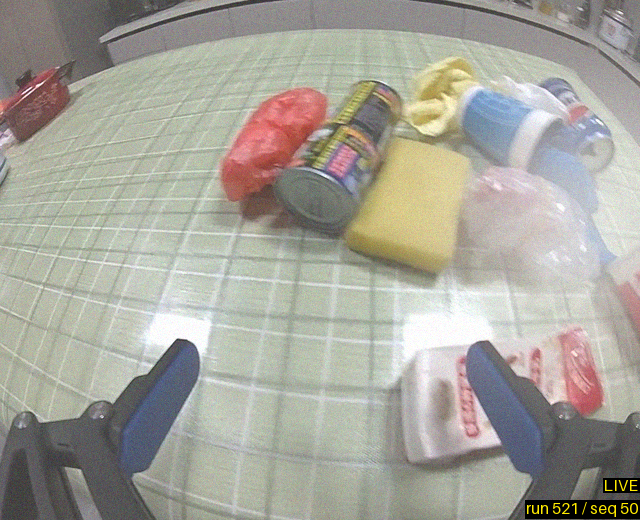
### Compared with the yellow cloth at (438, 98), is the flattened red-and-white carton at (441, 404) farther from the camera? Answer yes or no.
No.

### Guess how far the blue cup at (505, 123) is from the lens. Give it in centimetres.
About 19.8 cm.

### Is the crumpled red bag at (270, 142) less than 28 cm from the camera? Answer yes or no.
Yes.

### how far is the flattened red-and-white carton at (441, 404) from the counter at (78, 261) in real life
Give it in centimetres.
About 28.5 cm.

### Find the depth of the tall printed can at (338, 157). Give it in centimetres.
About 18.4 cm.

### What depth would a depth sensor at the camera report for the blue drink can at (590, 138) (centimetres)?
About 19.2 cm.

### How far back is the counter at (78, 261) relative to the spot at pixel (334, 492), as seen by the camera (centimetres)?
About 9.2 cm.

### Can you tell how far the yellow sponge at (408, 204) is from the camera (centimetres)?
About 19.3 cm.

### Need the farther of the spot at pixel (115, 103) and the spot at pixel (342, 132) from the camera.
The spot at pixel (115, 103).

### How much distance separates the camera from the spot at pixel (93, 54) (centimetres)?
About 138.3 cm.

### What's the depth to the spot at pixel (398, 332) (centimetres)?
About 17.1 cm.

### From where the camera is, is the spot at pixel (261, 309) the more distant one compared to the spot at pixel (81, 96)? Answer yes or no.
No.

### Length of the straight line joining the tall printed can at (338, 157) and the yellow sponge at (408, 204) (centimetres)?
About 5.3 cm.

